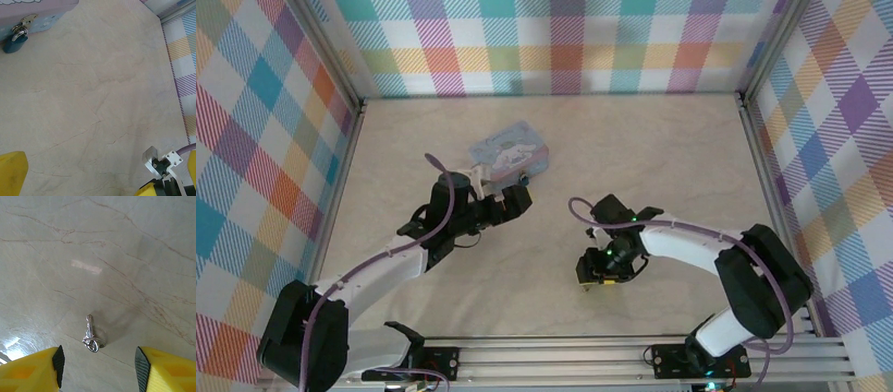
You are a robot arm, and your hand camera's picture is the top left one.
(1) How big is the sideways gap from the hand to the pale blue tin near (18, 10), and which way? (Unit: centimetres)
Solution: 8.3 cm left.
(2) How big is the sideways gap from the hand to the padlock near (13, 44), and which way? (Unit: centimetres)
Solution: 11.2 cm left.
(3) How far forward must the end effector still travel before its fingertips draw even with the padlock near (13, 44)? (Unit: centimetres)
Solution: 13.2 cm.
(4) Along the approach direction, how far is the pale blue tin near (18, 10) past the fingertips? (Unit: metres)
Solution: 0.103 m.
